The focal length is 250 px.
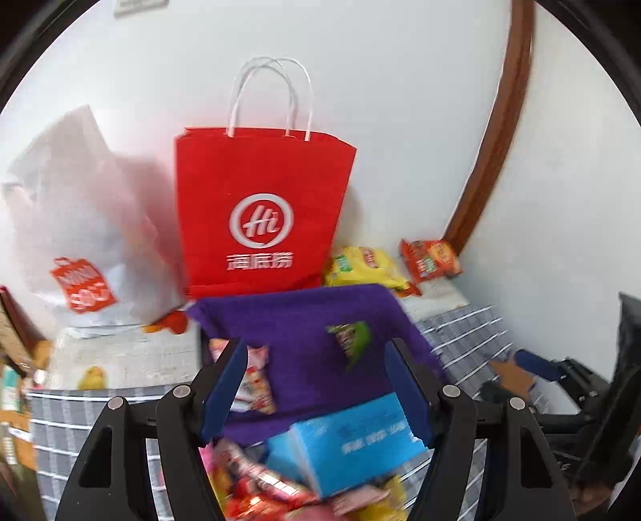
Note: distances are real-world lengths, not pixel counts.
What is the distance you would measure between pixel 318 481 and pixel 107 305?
33.2 centimetres

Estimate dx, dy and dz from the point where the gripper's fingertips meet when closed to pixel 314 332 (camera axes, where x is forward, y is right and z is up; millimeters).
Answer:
(250, -2, -50)

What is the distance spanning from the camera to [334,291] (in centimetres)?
42.6

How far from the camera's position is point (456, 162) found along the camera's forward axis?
50.0 centimetres

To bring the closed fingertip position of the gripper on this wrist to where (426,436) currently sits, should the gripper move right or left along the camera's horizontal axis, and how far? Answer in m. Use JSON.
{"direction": "right", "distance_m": 0.036}

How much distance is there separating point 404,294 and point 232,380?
478 mm

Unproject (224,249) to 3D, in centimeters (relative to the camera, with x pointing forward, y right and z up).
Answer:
(32.7, -12.7, 4.1)

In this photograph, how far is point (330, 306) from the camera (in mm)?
424

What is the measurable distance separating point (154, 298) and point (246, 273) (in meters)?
0.149

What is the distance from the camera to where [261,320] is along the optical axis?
1.234ft

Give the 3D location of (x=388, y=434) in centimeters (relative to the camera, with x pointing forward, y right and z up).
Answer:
(21.4, 7.6, -16.4)

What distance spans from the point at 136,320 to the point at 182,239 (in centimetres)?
14.9

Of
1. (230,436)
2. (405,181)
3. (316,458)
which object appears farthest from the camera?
(405,181)

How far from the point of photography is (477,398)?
31.4 cm

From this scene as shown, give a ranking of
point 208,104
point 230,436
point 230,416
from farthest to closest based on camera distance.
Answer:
1. point 208,104
2. point 230,416
3. point 230,436

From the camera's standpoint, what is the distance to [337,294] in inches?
16.87

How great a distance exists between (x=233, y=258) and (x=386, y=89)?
39.2 centimetres

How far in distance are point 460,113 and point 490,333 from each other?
0.513 metres

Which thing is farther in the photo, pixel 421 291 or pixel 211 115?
pixel 421 291

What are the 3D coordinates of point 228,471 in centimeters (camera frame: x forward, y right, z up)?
(18.2, -8.9, -19.6)

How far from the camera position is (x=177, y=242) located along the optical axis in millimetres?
374

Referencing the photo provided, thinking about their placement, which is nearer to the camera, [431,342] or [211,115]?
[211,115]

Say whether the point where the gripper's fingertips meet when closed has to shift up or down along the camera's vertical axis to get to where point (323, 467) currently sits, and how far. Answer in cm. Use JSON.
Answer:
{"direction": "down", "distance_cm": 14.2}

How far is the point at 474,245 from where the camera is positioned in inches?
24.19

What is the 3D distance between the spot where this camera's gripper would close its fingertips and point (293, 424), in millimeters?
144

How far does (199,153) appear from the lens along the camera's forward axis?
228 mm

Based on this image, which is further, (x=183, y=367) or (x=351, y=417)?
(x=183, y=367)
